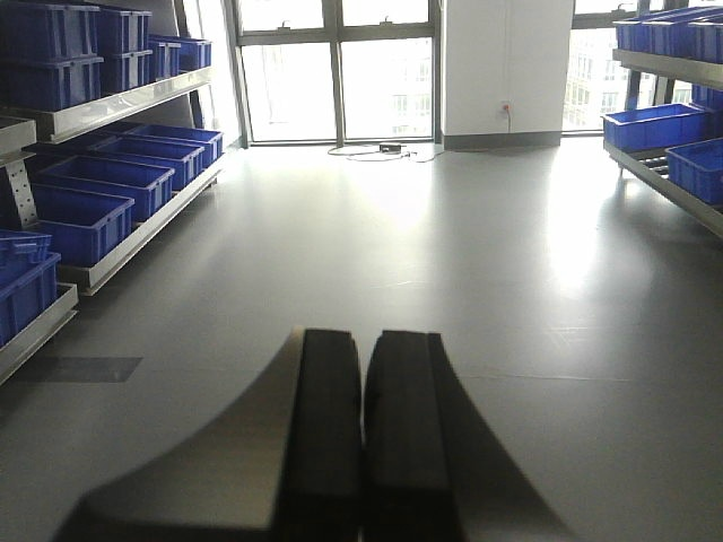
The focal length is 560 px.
Q: how about the spot at 42,215, is it farther than 4 meters from the camera
Return a boolean.
A: false
Q: In this picture, how far from the camera is the spot at 141,195 in meters?
A: roughly 2.50 meters
Q: What is the distance between the camera and the spot at 654,352 in meters?
A: roughly 1.73 meters
Q: Say which is more distant from the camera: the spot at 347,386 or the spot at 558,375.
A: the spot at 558,375
Q: Which is nearer to us in this shot, the spot at 102,506 or the spot at 96,320?
A: the spot at 102,506
Q: How far from the spot at 347,386 is the spot at 42,215 in meters?
A: roughly 2.53 meters
